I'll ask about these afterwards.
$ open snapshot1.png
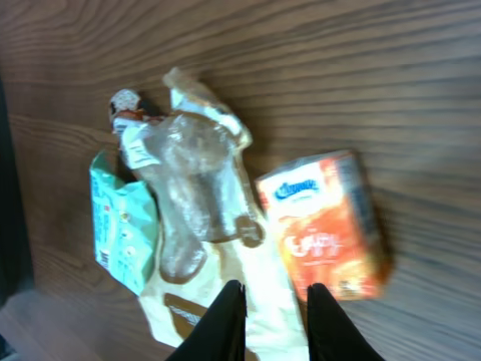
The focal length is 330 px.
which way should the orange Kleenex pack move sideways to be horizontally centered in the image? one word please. left
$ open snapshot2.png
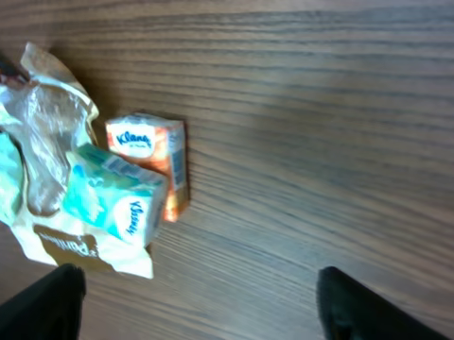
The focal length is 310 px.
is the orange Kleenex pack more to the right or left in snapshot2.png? left
